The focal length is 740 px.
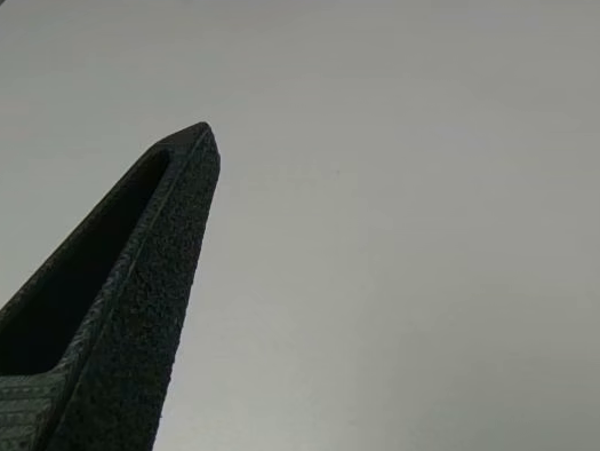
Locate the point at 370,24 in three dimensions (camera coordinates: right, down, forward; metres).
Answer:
(0.040, -0.112, 0.407)

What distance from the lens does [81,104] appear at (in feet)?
1.294

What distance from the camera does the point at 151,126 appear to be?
37.2 cm

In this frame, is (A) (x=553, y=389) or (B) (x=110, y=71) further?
(B) (x=110, y=71)

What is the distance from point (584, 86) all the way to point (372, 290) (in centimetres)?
15.5

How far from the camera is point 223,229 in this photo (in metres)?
0.314

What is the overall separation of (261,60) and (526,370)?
22.9 cm

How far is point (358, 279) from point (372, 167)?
6.3 cm

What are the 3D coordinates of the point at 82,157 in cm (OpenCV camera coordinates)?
(-9.6, -3.2, 36.4)

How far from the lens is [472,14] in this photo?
0.399 m

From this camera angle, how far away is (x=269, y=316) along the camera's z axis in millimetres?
280

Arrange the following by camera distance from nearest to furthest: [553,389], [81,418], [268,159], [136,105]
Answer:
1. [81,418]
2. [553,389]
3. [268,159]
4. [136,105]

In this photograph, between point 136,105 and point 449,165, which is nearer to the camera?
point 449,165

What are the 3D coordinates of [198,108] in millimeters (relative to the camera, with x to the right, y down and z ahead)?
(-48, -58, 377)

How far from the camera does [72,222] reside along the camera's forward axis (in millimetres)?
333

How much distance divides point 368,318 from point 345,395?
3.1 cm

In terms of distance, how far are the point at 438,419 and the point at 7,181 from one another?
227mm

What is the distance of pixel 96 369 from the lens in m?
0.085

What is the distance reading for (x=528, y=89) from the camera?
1.129ft

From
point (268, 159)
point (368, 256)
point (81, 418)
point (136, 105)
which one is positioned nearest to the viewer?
point (81, 418)

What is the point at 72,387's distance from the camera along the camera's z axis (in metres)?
0.081

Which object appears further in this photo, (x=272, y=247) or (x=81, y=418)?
(x=272, y=247)

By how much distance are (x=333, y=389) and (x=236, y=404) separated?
0.032 metres
